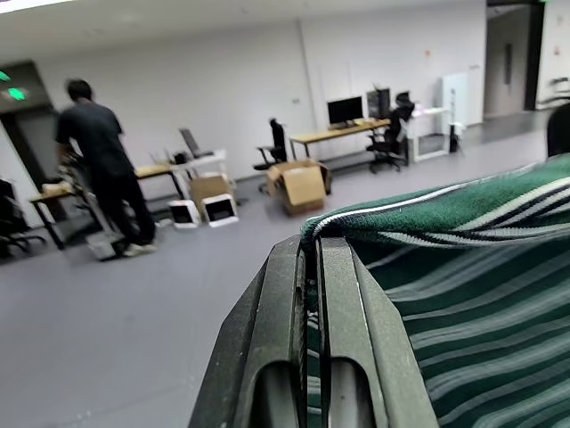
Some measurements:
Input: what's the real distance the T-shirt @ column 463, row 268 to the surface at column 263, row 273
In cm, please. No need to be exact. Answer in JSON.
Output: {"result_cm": 9}
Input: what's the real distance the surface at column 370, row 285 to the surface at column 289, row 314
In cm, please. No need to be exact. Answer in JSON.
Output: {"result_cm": 2}
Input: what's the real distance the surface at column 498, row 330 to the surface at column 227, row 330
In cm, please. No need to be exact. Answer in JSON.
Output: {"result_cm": 15}
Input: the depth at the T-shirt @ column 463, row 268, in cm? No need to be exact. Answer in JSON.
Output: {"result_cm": 12}
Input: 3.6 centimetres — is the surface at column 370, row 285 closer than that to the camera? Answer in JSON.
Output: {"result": false}
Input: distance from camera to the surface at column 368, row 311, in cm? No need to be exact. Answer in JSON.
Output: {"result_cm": 6}
